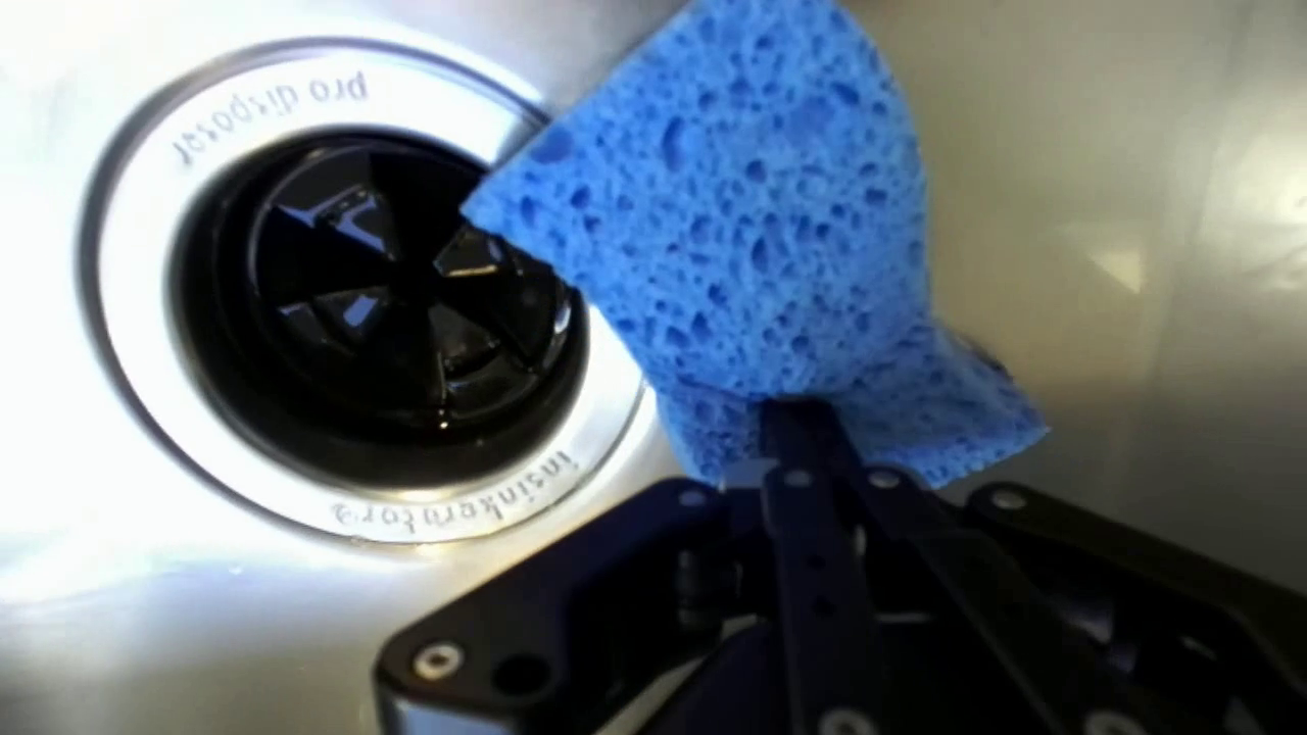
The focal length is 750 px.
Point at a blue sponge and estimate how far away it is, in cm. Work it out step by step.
Pixel: (715, 195)
Edge pixels: (659, 397), (922, 170)
Size in pixels = √((922 - 659)² + (397 - 170)²) = 347 px
True size ≈ 6.8 cm
Distance = focal length · true size / size in pixels = 750 · 6.8 / 347 = 14.7 cm
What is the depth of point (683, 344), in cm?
15.4
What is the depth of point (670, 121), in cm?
13.2
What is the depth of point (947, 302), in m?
0.169
